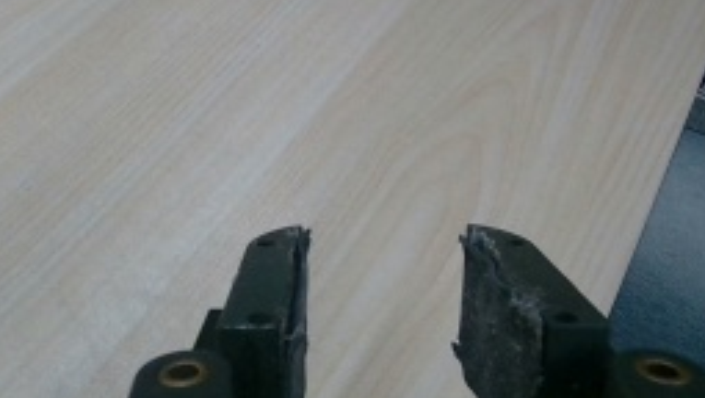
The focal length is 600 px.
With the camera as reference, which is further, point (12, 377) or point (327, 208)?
point (327, 208)

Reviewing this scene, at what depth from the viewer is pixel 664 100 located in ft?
0.885

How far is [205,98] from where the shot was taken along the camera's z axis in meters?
0.225

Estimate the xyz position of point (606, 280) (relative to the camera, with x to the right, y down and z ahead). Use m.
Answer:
(0.091, 0.029, 0.215)

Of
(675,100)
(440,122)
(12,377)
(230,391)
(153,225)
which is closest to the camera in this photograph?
(230,391)

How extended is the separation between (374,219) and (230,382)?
145 millimetres

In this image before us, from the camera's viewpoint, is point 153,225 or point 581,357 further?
point 153,225

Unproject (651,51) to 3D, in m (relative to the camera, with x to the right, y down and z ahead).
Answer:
(0.138, -0.068, 0.285)

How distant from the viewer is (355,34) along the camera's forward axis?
0.256 meters

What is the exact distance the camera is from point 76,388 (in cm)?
16.4

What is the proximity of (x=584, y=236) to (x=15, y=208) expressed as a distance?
19.7 centimetres

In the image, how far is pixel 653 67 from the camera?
0.279 m

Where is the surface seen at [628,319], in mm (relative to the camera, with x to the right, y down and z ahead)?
(129, 56, 280)

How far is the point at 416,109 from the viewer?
0.789ft

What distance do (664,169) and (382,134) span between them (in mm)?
118

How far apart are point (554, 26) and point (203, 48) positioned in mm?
159

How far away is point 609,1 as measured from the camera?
29.9 cm

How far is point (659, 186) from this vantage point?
0.797 ft

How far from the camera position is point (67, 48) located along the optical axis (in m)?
0.225

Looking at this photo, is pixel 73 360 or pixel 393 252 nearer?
pixel 73 360

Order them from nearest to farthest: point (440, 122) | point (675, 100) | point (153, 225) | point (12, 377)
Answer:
point (12, 377)
point (153, 225)
point (440, 122)
point (675, 100)

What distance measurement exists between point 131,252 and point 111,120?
53 mm
